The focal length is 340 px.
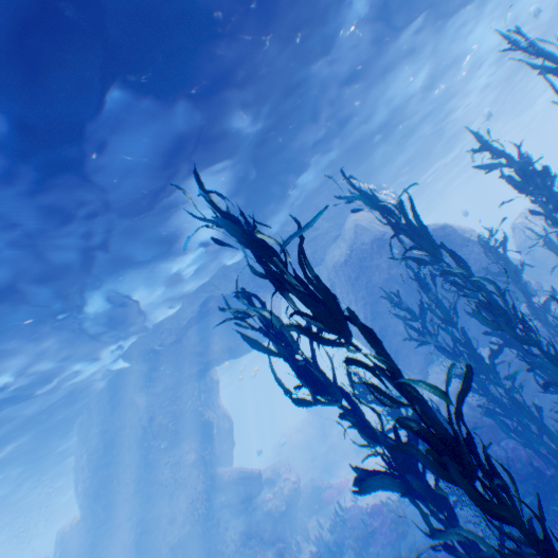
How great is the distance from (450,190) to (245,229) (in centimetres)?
4934

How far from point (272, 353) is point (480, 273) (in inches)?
407

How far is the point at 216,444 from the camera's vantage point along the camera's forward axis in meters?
21.7

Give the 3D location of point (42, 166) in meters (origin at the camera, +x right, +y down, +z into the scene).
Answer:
(-4.81, -2.32, 7.13)

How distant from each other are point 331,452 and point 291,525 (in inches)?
328

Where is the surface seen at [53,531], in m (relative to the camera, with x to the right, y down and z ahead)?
(-36.53, 40.91, 59.53)

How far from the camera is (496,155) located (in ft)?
24.2

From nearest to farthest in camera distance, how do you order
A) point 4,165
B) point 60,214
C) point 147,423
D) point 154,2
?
point 154,2 < point 4,165 < point 60,214 < point 147,423

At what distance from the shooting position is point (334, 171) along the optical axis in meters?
16.1

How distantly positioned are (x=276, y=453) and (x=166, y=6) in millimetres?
32689

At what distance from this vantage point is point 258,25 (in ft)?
24.4

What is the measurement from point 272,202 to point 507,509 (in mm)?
13362

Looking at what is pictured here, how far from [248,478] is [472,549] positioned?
641 inches

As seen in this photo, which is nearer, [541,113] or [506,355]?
[506,355]

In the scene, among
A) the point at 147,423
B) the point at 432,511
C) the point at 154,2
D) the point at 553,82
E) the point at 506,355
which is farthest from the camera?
the point at 553,82

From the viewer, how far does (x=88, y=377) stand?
1745cm

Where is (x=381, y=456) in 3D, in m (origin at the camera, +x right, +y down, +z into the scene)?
(1.51, 2.57, 4.97)

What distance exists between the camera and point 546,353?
5128mm

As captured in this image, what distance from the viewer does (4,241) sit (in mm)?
8066

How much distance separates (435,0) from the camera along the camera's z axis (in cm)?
1047

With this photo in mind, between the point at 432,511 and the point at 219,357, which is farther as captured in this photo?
the point at 219,357

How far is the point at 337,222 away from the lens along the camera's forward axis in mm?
16910
